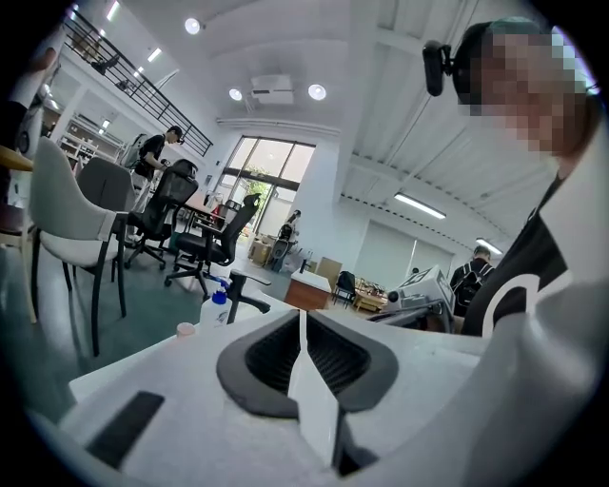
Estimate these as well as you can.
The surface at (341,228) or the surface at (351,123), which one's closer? the surface at (351,123)
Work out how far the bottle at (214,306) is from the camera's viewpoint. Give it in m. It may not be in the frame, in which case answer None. 0.25 meters
